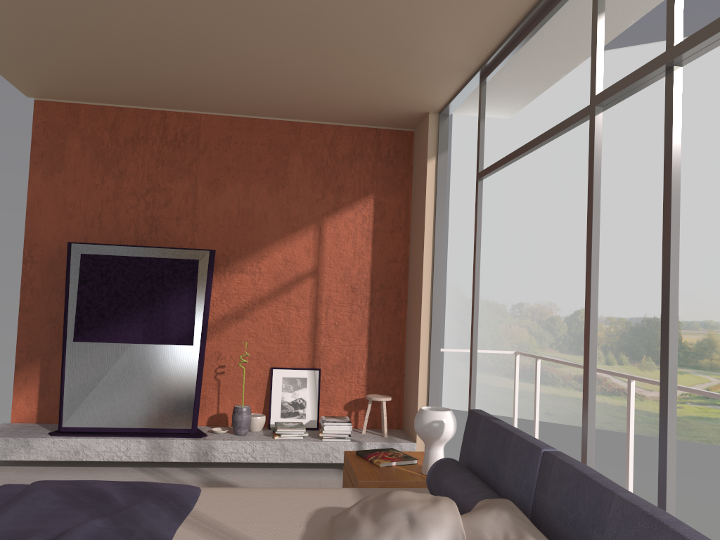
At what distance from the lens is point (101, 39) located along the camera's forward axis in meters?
4.23

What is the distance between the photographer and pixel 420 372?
5383mm

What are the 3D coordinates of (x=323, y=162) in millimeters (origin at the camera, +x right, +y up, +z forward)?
(-351, 1020, 5934)

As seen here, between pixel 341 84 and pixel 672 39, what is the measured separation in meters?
2.96

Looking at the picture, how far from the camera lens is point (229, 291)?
227 inches

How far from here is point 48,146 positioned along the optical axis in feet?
18.4

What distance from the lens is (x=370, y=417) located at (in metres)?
5.88

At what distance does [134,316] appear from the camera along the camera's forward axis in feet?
17.1

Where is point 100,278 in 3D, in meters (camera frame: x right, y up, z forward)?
(-2.17, -0.07, 5.21)

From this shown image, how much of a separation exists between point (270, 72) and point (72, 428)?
3.25 meters

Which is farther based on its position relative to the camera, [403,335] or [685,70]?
[685,70]

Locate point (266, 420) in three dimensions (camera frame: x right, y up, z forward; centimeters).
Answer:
(-87, -138, 575)

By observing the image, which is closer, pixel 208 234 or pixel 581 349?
pixel 208 234

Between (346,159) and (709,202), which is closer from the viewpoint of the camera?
(346,159)

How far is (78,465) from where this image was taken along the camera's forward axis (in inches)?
204

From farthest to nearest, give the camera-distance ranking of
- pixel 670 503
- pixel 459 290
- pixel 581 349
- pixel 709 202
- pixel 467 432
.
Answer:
pixel 459 290, pixel 581 349, pixel 709 202, pixel 467 432, pixel 670 503

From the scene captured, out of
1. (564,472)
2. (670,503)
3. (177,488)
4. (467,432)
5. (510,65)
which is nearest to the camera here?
(564,472)

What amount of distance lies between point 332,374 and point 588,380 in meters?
3.41

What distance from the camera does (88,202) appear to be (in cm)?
562

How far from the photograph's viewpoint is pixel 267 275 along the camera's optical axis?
19.1ft

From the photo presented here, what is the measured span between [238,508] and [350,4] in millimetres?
2744

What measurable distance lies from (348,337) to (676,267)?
389cm

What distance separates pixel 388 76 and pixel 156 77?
1842 mm
